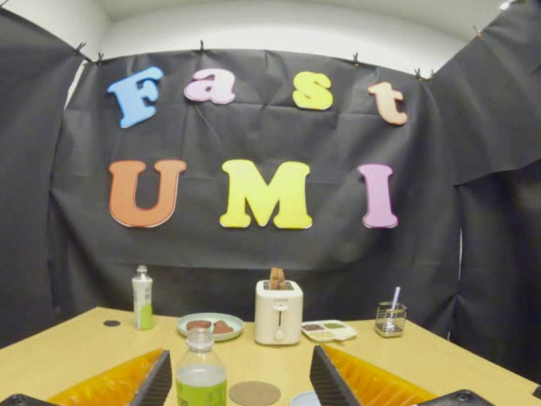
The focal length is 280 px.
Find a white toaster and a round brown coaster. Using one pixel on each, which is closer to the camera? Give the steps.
White toaster: pixel (280, 304), depth ≈ 69.7 cm
Round brown coaster: pixel (253, 393), depth ≈ 44.7 cm
Comparison: 44.7 < 69.7
Answer: round brown coaster
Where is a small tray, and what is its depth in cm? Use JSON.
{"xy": [322, 330], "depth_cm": 77.9}
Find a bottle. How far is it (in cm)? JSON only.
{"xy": [202, 374], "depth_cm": 27.5}
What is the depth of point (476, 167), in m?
0.828
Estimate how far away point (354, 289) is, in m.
1.022
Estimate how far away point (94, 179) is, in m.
1.025
